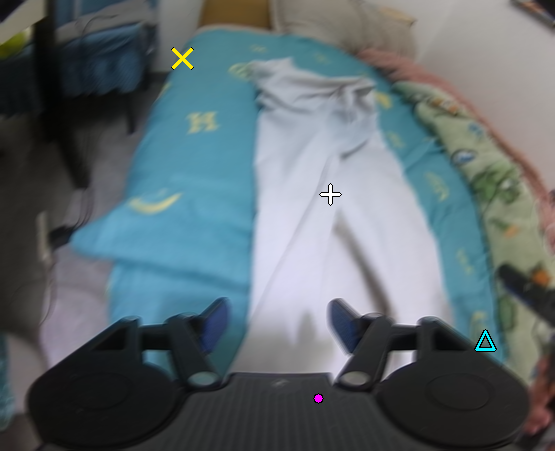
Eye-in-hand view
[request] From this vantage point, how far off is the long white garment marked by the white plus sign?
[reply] 0.293 meters.
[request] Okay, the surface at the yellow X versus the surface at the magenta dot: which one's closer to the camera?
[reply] The surface at the magenta dot.
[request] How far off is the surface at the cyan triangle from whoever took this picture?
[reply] 0.305 meters.
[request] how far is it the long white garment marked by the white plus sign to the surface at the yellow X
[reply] 0.520 meters.
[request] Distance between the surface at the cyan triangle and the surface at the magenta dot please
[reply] 0.433 meters.
